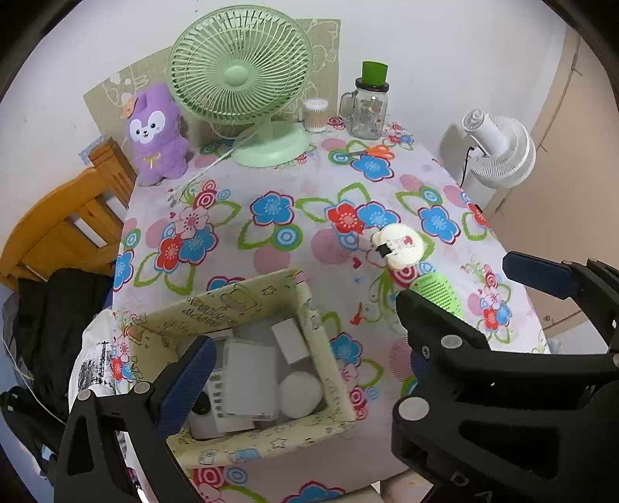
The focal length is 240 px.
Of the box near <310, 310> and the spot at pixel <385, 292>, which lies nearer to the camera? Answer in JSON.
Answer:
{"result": "box near <310, 310>"}
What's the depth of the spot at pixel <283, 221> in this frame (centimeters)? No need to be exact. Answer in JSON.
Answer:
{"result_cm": 37}
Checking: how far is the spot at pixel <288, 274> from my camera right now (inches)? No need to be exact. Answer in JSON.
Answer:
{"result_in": 9}
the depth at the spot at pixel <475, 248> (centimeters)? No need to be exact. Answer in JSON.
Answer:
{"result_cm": 34}
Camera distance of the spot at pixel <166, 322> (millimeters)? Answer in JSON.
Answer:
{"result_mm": 214}
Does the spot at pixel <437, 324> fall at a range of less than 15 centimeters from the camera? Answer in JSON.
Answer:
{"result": true}
